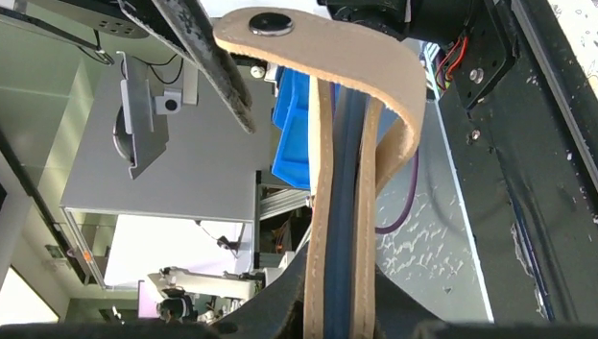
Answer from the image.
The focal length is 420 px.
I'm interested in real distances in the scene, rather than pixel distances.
point [290, 201] → point [182, 131] length: 2.5 ft
3D distance between point [306, 217] and point [33, 240]: 9.9 ft
point [33, 240] camera range: 14.1 ft
nearest to cam (point [467, 146]|point [182, 131]): point [467, 146]
